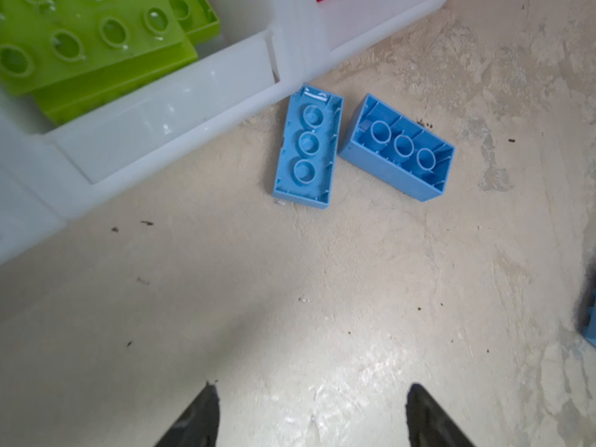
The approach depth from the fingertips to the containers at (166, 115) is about 6.0 centimetres.
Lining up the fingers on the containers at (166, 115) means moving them 5.6 centimetres left and 7.4 centimetres up.
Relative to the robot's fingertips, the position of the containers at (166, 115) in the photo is higher.
